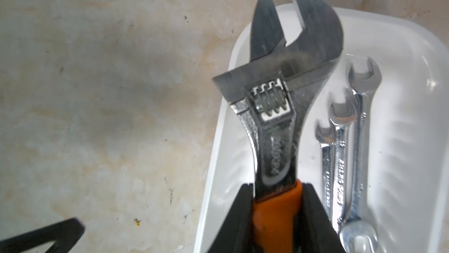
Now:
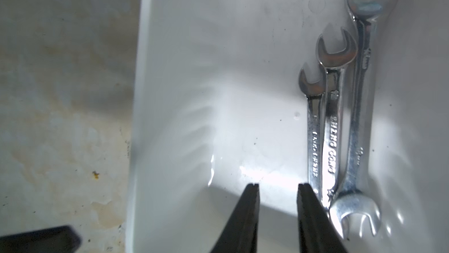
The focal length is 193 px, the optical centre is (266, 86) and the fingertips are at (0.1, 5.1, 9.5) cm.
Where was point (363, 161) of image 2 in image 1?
[363, 194]
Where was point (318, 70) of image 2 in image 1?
[330, 126]
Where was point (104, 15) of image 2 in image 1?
[159, 85]
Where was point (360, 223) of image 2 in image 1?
[363, 244]
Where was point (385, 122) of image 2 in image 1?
[377, 165]
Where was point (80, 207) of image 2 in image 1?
out of view
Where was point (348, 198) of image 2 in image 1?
[353, 224]
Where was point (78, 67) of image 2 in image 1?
[130, 126]
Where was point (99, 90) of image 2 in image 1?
[148, 145]
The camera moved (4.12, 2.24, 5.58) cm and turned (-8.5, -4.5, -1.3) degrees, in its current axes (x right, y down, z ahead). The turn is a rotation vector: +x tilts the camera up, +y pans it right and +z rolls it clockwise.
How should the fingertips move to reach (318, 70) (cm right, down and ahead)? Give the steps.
Same point in image 1: (330, 126)
Lens distortion: small, but non-square pixels can throw off triangulation
Depth ≈ 14.0 cm
Right of the camera = (x - centre x) · depth / focal length = (318 - 266) · 14.0 / 193 = 3.8 cm
Down from the camera = (y - centre y) · depth / focal length = (70 - 86) · 14.0 / 193 = -1.2 cm
Offset = (right, down, depth) - fingertips = (3.8, -1.2, 14.0) - (0.1, 5.1, 9.5) = (3.7, -6.3, 4.5) cm
Is that point where the fingertips would close? no
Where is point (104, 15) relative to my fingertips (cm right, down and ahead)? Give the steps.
Same point in image 1: (159, 85)
Lens distortion: small
Without the rotation = (159, 85) rotated by (8.5, 4.5, 1.3) degrees = (177, 55)
Shift in x = 177 - 104 = 73 px
Pixels from centre = 177 - 266 = -89 px
Depth = (focal length · move right - pixels from centre · move ahead) / shift = (193 · 4.12 - (-89) · 5.58) / 73 = (795.16 - (-496.62)) / 73 = 1291.78 / 73 = 17.7 cm
Right of the camera ≈ -14.9 cm
Down from the camera ≈ -6.1 cm
Offset = (right, down, depth) - fingertips = (-14.9, -6.1, 17.7) - (0.1, 5.1, 9.5) = (-15.0, -11.2, 8.2) cm
Is that point where the fingertips would close? no
